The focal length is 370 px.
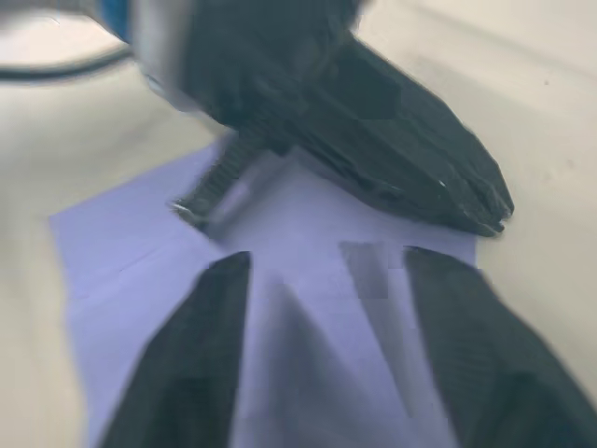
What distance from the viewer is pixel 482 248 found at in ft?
0.381

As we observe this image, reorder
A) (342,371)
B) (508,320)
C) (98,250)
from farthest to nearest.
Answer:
(98,250)
(342,371)
(508,320)

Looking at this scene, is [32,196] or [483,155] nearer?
[483,155]

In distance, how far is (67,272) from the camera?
13.4cm

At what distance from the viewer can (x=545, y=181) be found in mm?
125

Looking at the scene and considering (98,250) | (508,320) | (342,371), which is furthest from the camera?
(98,250)

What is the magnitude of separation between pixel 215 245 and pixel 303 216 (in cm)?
3.3

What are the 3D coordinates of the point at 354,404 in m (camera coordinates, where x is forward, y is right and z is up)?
(0.095, 0.015, -0.048)

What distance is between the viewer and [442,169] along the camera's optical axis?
100 millimetres

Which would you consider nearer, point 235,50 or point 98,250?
point 235,50

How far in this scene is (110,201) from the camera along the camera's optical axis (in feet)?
0.490

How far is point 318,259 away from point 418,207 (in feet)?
0.111

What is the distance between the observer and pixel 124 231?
141 mm

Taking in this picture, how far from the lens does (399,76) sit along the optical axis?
0.106 meters

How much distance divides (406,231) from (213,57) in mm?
74

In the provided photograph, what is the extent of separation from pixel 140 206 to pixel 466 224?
0.120 m

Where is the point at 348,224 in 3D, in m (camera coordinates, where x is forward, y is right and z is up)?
(0.119, 0.016, -0.001)

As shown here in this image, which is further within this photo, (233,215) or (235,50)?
(233,215)

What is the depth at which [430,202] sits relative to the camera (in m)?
0.103

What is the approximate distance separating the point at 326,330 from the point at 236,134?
0.219ft

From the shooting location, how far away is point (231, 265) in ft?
0.292

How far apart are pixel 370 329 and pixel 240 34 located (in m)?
0.085

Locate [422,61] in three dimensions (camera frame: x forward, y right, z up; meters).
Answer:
(0.171, 0.058, 0.076)
